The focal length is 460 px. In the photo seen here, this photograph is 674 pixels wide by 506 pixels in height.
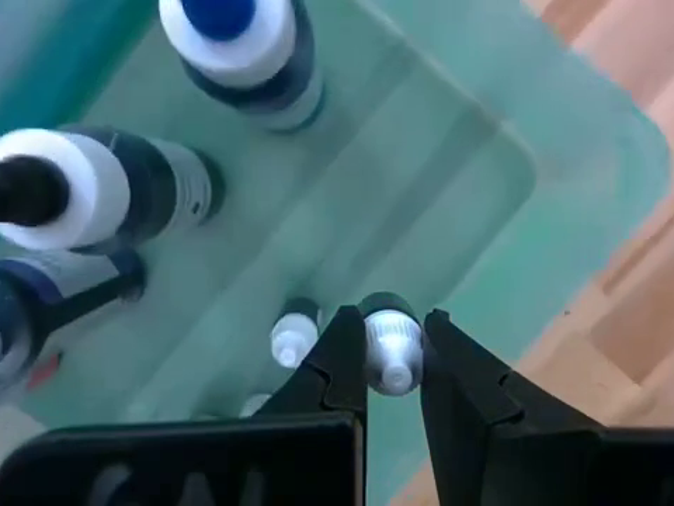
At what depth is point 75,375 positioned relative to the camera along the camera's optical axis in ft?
0.694

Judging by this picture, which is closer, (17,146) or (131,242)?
(17,146)

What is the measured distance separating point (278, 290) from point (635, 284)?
16.3 centimetres

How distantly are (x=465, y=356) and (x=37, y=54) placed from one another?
0.192 meters

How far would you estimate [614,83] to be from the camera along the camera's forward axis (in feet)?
0.616

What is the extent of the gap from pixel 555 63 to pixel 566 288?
3.87 inches

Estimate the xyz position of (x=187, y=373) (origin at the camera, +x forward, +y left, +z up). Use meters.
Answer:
(0.210, 0.068, -0.055)

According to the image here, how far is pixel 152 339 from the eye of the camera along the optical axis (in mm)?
208

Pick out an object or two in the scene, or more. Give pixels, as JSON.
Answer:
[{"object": "small white-capped bottle", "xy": [391, 342]}]

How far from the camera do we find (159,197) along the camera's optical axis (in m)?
0.132

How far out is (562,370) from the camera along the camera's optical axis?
20.6cm

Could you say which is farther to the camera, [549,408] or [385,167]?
[385,167]

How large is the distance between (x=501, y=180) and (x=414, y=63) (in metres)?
0.062

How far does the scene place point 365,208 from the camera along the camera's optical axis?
0.198 m

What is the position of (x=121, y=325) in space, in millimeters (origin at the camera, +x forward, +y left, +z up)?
(208, 96, -32)

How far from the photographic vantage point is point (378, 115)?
0.192m

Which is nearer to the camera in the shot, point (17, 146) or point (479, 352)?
point (479, 352)

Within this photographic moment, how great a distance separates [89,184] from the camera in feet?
0.345
